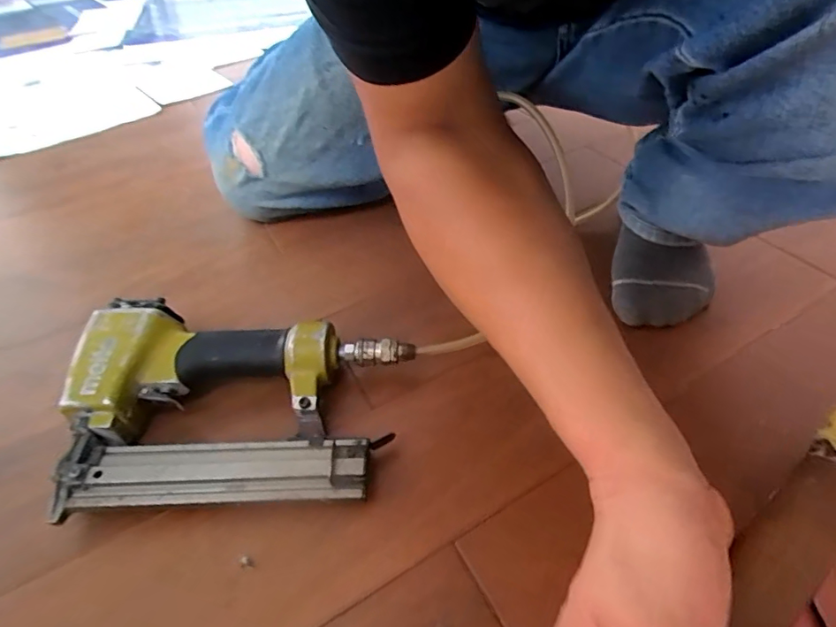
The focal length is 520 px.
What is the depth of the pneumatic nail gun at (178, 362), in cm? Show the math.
Opposite edges: (59, 408), (395, 436)
True span ≈ 25.7 cm
Apparent span = √((395 - 59)² + (436 - 408)²) = 337 px
Depth = focal length × true span / apparent span = 520 × 25.7 / 337 = 39.7 cm
